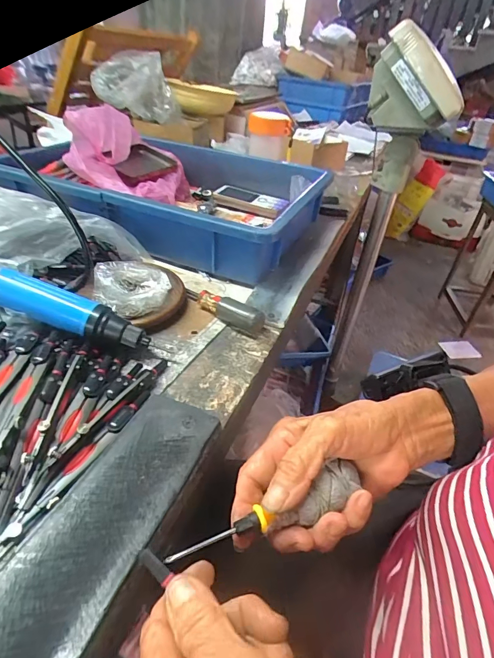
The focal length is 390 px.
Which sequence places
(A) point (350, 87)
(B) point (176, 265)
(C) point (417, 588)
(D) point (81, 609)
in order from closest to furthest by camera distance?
(D) point (81, 609)
(C) point (417, 588)
(B) point (176, 265)
(A) point (350, 87)

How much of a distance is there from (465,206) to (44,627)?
8.193 ft

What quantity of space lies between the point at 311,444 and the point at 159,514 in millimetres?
98

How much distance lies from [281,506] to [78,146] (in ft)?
1.714

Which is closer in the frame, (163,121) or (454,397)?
(454,397)

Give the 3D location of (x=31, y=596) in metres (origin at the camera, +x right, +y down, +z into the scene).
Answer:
(-0.105, 0.131, 0.189)

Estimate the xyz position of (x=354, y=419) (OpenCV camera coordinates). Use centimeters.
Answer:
(6.5, 5.5, 23.5)

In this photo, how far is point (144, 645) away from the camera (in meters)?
0.167

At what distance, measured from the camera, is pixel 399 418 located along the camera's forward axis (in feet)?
0.813

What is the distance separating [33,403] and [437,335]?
5.556ft

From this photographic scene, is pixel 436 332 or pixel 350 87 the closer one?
pixel 350 87

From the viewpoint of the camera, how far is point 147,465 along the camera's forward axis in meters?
0.252

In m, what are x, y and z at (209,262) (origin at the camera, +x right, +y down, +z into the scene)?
(-0.044, -0.078, 0.456)

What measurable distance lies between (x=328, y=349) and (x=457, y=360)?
25.88 inches

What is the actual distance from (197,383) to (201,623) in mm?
191

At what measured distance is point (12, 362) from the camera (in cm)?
29.5

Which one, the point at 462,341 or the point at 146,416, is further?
the point at 462,341

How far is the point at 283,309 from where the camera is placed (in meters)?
0.421

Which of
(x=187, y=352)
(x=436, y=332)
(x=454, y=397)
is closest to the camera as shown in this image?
(x=454, y=397)

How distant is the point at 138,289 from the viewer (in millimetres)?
422

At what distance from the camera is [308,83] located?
1.435 metres

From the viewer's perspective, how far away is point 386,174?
0.755 meters

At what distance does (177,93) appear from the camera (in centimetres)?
86.7
